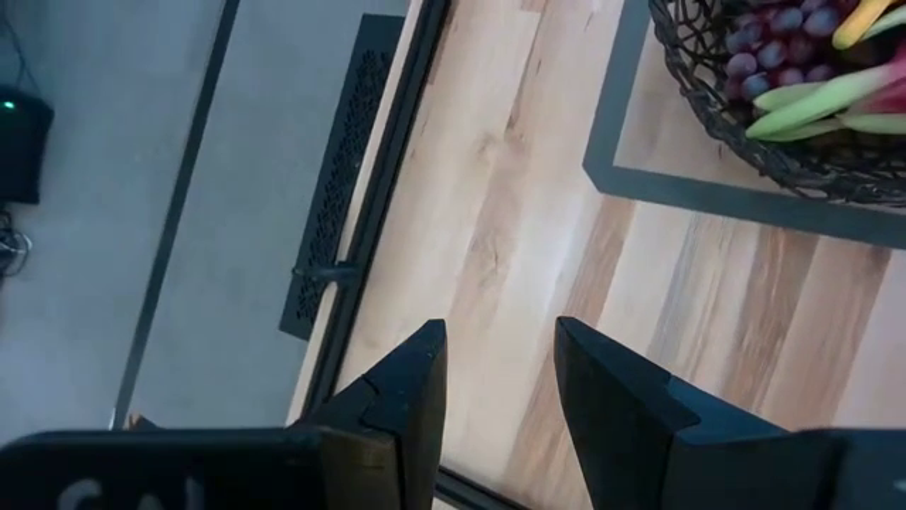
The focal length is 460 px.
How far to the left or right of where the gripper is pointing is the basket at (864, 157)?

Right: 0.279 m

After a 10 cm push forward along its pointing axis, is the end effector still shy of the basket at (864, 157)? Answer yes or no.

Yes

